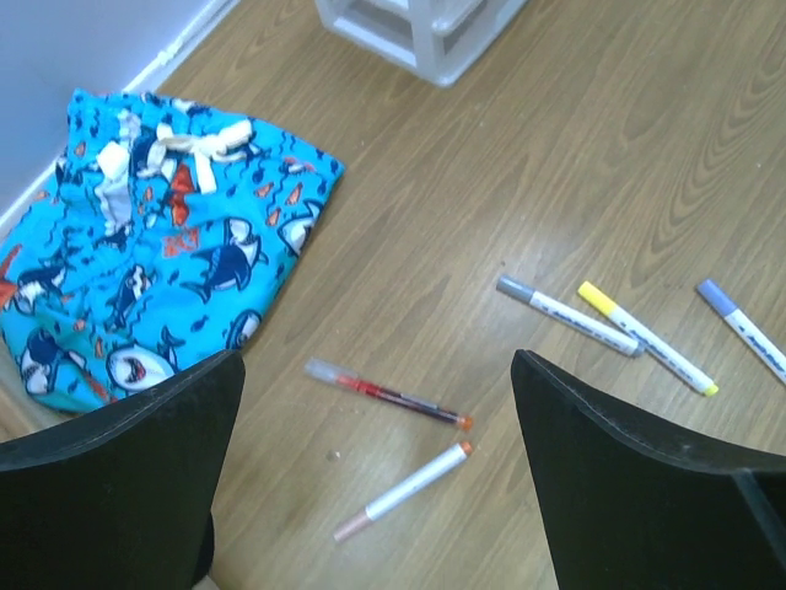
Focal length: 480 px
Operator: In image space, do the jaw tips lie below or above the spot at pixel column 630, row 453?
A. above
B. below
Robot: A
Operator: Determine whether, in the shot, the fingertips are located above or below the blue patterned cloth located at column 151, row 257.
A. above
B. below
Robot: B
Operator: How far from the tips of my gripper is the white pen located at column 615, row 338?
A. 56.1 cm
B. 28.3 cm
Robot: B
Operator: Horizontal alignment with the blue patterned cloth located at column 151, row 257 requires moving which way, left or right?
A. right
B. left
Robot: B
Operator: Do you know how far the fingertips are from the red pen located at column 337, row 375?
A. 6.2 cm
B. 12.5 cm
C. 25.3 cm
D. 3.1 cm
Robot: C
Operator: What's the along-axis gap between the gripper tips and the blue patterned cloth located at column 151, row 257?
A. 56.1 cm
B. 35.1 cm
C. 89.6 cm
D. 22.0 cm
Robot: D
